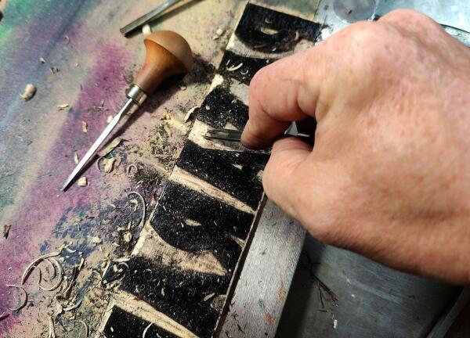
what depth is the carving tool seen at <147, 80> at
around 310 mm
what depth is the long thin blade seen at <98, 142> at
around 313 mm
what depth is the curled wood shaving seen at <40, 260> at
around 295 mm
